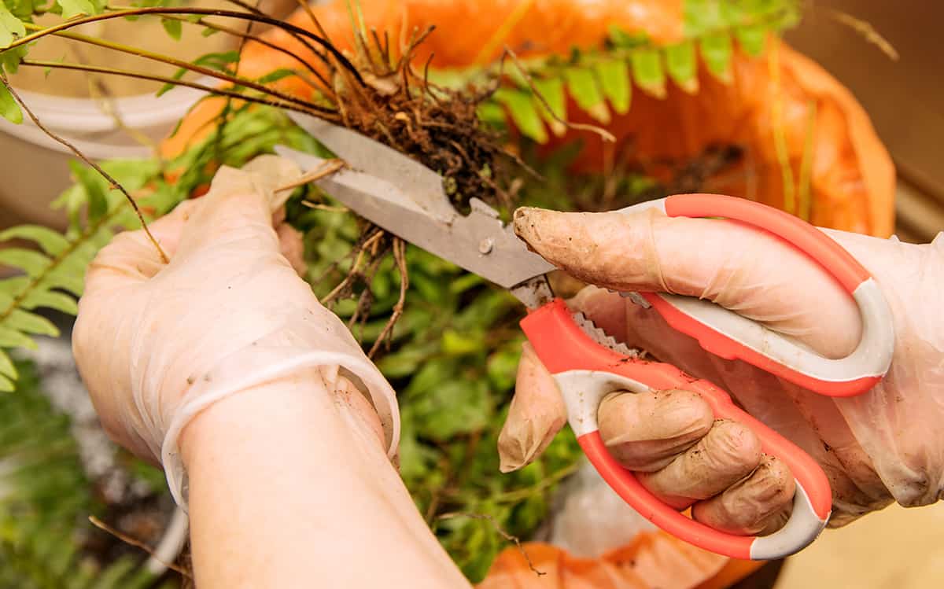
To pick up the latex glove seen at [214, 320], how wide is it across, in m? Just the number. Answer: 0.088
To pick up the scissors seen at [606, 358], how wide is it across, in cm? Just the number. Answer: 8.2
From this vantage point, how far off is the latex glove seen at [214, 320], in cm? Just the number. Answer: 24.2
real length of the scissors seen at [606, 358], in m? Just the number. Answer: 0.200
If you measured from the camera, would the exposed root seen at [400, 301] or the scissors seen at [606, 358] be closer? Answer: scissors
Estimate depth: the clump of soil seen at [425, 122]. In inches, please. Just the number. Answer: 12.7
